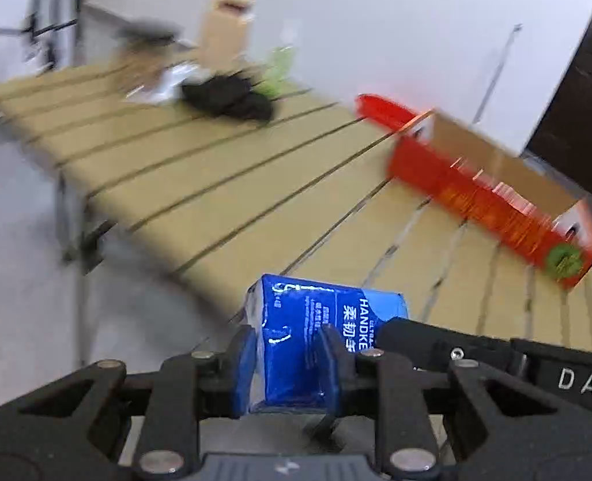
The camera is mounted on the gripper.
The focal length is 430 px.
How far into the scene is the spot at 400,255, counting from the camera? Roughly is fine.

44 centimeters.

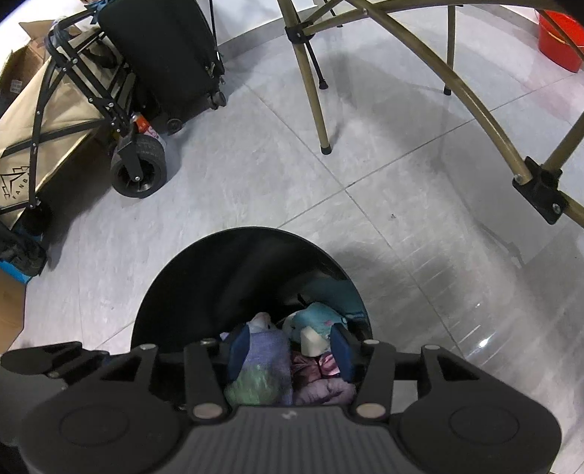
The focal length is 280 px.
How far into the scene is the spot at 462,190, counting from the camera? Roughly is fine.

48 centimeters.

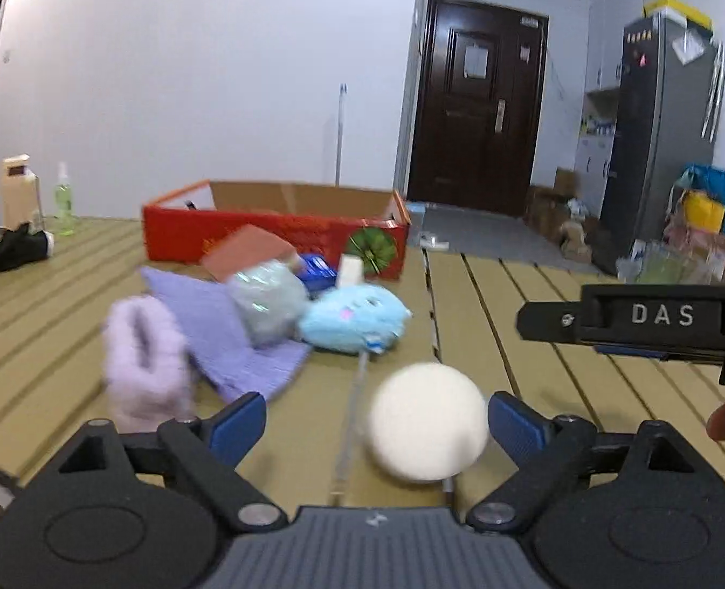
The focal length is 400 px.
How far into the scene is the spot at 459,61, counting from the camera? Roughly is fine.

322 centimeters.

